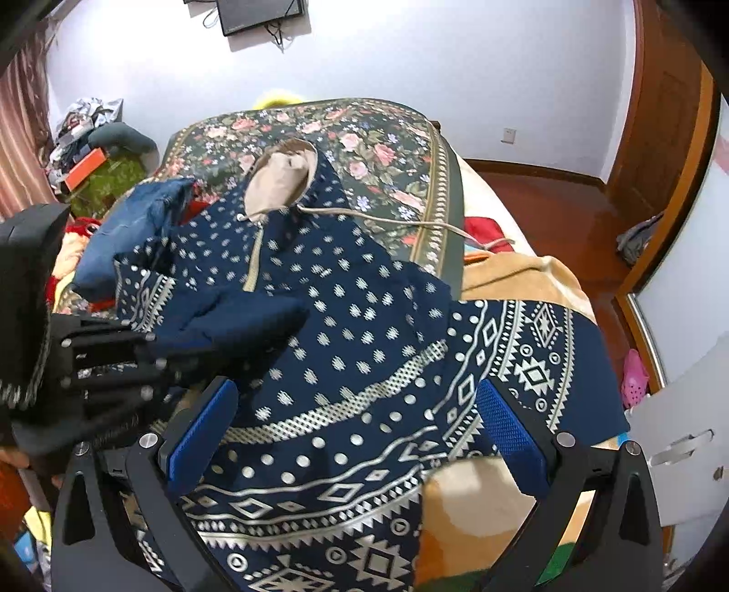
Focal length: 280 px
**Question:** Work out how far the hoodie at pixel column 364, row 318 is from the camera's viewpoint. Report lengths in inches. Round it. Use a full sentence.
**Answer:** From where the picture was taken, the hoodie at pixel column 364, row 318 is about 10 in away.

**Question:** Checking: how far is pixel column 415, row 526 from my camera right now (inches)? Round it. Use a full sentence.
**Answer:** The distance between the lens and pixel column 415, row 526 is 5 in.

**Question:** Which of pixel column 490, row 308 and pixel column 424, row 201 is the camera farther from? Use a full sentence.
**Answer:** Of pixel column 490, row 308 and pixel column 424, row 201, the one with the larger depth is pixel column 424, row 201.

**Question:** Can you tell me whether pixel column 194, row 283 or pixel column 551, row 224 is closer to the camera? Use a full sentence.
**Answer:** When pixel column 194, row 283 and pixel column 551, row 224 are compared by distance to the camera, the closer is pixel column 194, row 283.

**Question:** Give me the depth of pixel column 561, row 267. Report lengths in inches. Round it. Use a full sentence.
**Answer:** From the viewpoint of this photo, pixel column 561, row 267 is 11 in away.

